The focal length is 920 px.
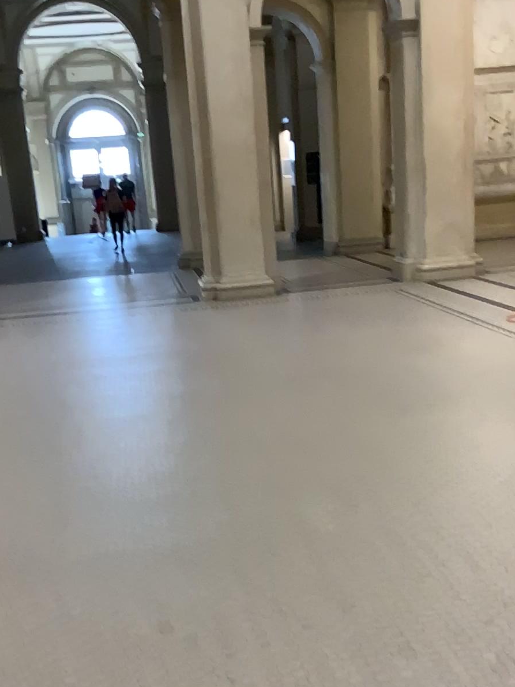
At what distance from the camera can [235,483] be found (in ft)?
14.7

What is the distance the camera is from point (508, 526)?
376cm

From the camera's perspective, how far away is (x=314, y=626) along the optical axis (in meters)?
3.03

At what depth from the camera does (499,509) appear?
3.96 metres

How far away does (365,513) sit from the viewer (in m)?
4.00

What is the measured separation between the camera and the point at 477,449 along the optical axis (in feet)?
15.7

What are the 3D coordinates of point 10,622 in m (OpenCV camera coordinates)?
(-0.88, 0.99, 3.20)

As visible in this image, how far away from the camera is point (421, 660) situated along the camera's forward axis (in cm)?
277

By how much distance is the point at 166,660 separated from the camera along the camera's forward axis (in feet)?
9.37

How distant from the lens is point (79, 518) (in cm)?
417
